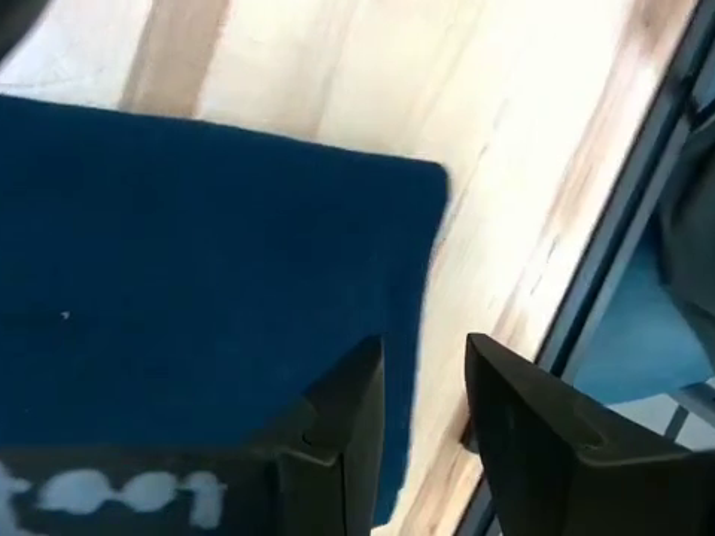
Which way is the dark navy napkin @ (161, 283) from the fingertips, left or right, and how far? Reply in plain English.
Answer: I need to move sideways to line up with the dark navy napkin @ (161, 283), and the move is 66 mm left.
